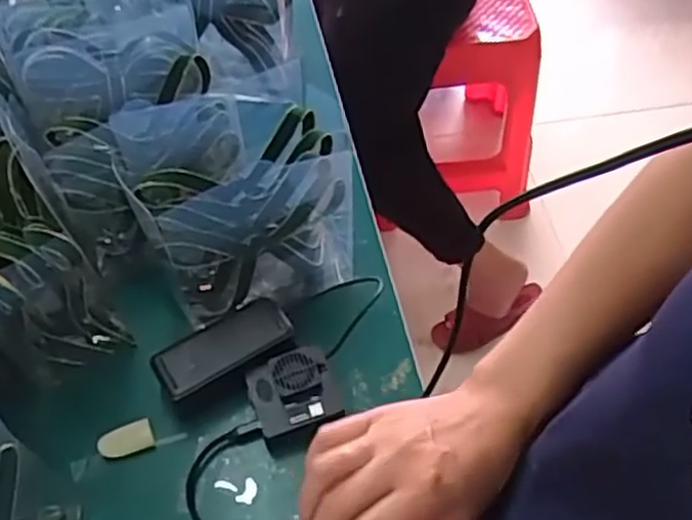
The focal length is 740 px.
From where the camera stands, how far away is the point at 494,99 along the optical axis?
1996mm

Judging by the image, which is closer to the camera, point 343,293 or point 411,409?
point 411,409

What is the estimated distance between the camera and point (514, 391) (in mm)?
445

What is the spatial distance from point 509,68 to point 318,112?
892mm

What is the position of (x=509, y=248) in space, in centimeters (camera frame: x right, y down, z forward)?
(38.0, -2.7, 172.7)

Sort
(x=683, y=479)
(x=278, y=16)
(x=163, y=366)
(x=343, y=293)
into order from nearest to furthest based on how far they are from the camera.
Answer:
(x=683, y=479), (x=163, y=366), (x=343, y=293), (x=278, y=16)

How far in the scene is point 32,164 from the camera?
0.670 m

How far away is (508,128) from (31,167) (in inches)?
43.91

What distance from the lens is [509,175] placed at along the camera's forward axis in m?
1.635

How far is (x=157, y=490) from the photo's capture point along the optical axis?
676 millimetres

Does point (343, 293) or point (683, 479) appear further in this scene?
point (343, 293)

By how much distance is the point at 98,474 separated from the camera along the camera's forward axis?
2.190 feet

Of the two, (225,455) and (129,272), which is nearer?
(225,455)

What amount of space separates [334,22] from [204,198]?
0.711 m

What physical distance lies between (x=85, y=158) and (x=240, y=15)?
10.97 inches

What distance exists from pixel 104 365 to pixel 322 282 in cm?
23.3

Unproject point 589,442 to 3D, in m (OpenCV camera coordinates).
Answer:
(0.108, 0.081, 0.331)

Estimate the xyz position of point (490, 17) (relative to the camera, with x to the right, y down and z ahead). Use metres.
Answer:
(0.285, -0.476, 1.459)

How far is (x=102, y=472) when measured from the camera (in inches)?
26.35

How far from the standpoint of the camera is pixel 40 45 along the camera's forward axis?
0.750 m

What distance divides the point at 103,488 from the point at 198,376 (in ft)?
0.428

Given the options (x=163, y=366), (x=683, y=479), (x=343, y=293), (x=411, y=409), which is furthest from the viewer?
(x=343, y=293)

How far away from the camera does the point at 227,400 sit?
0.711 m
